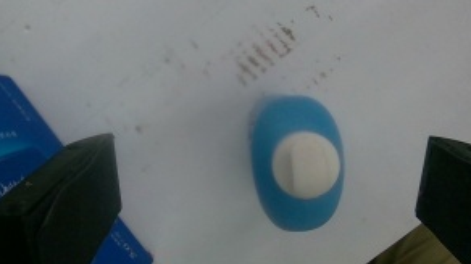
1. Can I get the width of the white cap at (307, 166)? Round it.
0.03 meters.
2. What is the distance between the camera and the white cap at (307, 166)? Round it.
0.16 meters.
